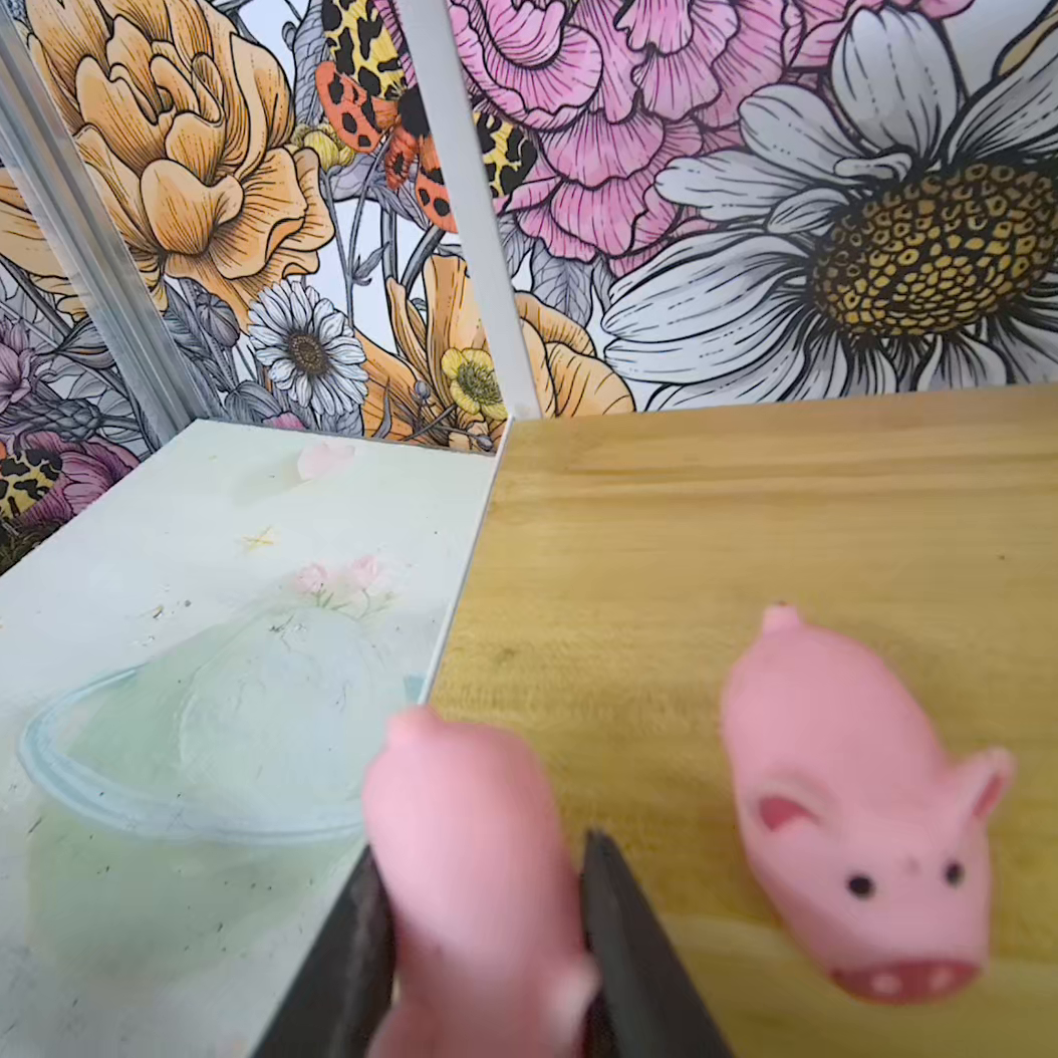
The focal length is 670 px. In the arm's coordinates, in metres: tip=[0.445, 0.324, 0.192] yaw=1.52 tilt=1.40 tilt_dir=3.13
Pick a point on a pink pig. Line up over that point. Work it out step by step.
Pink pig: at (863, 817)
Spot straight below the gripper: (479, 876)
Error right in the image ≈ 0.051 m
Error up in the image ≈ 0.001 m
Image right, in the arm's axes = (cos(yaw), sin(yaw)) = (cos(1.52), sin(1.52)) = (0.051, 0.999)
Image up, in the arm's axes = (-sin(yaw), cos(yaw)) = (-0.999, 0.051)
Move = error right × image right + error up × image up = 0.051 × (0.051, 0.999) + 0.001 × (-0.999, 0.051) = (0.002, 0.051) m
Target = tip + move = (0.445, 0.324) + (0.002, 0.051) = (0.447, 0.375) m
Distance to move = √(0.002² + 0.051²) = 0.051 m
Lined up before the move (within 0.02 m)? 0.051 ≥ 0.02, so no
